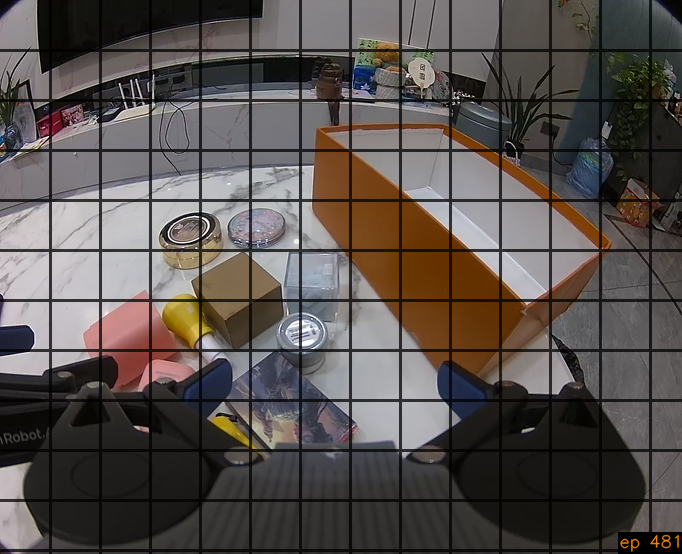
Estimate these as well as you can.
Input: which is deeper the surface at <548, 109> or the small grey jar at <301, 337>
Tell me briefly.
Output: The surface at <548, 109> lies farther out.
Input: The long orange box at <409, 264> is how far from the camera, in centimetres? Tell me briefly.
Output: Around 25.9 centimeters.
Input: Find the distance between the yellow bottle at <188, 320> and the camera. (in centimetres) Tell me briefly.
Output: The camera is 24.7 centimeters from the yellow bottle at <188, 320>.
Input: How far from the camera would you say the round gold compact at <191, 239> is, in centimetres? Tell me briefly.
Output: Looks like 31.8 centimeters.
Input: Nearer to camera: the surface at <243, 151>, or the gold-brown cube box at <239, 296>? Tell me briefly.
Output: The gold-brown cube box at <239, 296> is closest.
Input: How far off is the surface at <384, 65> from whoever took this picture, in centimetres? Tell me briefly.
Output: Somewhere near 119.7 centimeters.
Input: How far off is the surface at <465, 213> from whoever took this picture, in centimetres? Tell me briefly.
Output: 44.3 centimeters or so.
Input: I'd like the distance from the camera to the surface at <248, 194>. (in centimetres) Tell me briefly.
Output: That's 43.7 centimeters.
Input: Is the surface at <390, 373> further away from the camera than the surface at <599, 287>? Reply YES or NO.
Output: NO.
